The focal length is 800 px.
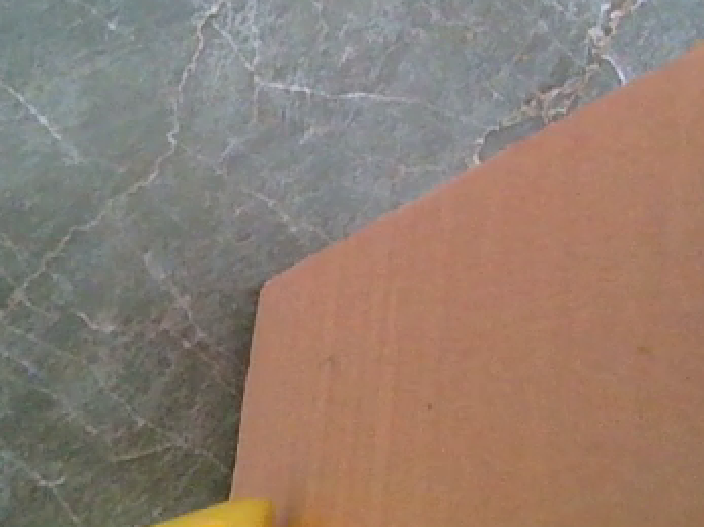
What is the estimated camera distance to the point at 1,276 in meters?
0.11

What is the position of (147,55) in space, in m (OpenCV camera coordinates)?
(-0.031, -0.031, 0.118)

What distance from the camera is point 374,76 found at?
13.3cm

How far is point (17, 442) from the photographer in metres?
0.11

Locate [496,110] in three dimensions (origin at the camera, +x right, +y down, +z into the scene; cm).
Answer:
(2.6, -2.8, 14.3)

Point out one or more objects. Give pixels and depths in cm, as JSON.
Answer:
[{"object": "paper box", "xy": [634, 402], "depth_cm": 5.0}]

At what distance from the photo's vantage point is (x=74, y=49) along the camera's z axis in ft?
0.37

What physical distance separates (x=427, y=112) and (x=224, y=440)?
6.4cm

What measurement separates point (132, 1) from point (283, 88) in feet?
0.09

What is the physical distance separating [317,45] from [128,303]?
0.05 meters

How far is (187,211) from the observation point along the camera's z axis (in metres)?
0.12

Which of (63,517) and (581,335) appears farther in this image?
(63,517)

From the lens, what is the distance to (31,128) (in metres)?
0.11

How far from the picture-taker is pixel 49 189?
11.2cm

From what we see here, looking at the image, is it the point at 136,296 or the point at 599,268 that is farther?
the point at 136,296

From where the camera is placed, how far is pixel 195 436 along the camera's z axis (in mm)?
120

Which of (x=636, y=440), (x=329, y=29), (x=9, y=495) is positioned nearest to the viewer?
(x=636, y=440)
